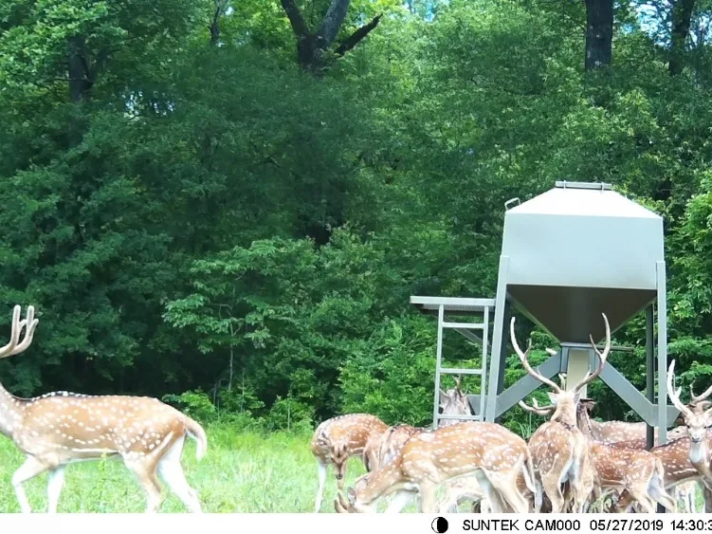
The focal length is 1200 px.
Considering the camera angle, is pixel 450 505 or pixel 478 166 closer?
pixel 450 505

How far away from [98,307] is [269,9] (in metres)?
7.77

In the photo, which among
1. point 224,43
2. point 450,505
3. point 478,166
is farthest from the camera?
point 224,43

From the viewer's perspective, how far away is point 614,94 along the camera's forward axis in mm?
19082

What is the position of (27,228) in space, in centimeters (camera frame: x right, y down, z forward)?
(-536, -64, 1983)

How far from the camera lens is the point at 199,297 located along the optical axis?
65.7 feet

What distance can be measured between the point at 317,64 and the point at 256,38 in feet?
6.92

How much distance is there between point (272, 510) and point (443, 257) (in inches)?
468

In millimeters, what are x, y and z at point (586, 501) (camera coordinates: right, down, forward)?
(1376, 1399, 7123)

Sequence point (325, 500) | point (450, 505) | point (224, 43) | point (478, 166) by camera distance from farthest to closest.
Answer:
point (224, 43)
point (478, 166)
point (325, 500)
point (450, 505)

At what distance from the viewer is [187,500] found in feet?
24.4

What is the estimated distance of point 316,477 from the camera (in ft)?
37.3

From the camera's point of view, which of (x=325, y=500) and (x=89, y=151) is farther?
(x=89, y=151)

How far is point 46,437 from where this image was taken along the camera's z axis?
7563 mm

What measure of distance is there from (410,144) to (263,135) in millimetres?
2725

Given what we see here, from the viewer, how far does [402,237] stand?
20937mm

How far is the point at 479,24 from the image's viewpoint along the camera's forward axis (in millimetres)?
21248

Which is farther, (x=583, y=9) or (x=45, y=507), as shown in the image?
(x=583, y=9)

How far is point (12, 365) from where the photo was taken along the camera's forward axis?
19.9m

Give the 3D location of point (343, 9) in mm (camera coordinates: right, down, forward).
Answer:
(-240, -5048, 23508)

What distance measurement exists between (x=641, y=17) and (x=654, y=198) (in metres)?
3.79

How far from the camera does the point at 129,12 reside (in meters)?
20.7

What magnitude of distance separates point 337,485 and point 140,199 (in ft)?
41.2
